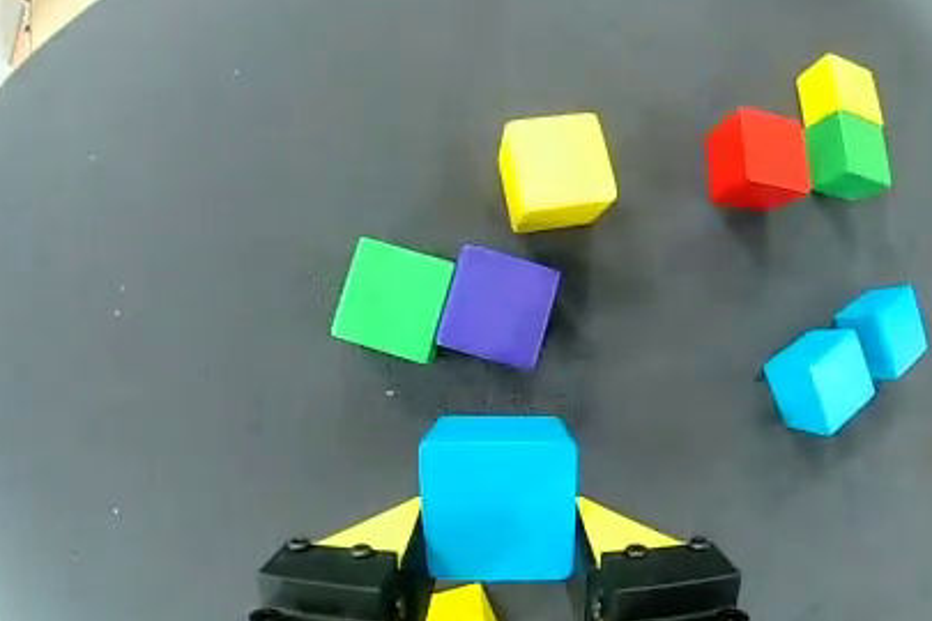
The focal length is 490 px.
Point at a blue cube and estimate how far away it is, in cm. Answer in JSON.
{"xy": [498, 477], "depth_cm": 8.4}
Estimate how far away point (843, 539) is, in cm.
18.1
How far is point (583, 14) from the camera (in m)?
0.176
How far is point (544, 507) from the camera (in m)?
0.084
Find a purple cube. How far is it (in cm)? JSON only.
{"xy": [498, 304], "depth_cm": 13.7}
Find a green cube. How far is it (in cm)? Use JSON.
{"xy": [392, 300], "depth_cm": 13.4}
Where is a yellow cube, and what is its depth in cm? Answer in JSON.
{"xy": [555, 166], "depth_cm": 14.0}
